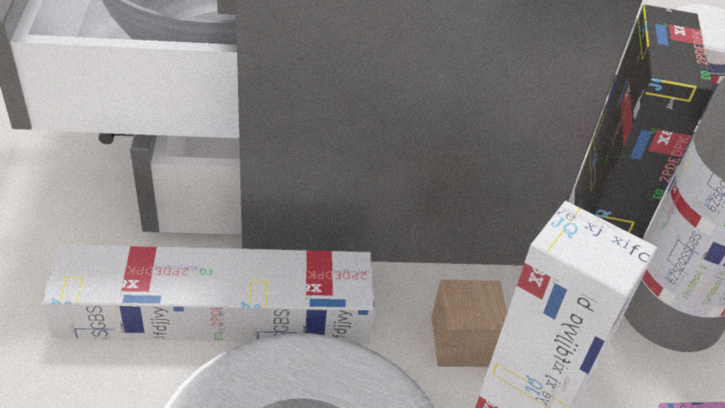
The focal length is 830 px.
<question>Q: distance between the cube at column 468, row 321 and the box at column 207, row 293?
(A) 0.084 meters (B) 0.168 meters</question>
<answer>(B)</answer>
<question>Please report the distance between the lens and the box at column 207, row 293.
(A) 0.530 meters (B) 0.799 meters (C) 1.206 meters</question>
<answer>(A)</answer>
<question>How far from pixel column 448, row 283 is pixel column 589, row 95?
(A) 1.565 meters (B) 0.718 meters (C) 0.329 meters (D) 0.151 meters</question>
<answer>(D)</answer>
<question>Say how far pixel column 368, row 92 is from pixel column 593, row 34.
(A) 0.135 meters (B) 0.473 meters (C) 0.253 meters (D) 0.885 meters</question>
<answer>(A)</answer>
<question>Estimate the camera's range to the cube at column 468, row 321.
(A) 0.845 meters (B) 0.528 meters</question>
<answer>(B)</answer>
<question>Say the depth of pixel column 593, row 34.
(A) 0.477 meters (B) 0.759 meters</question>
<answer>(A)</answer>
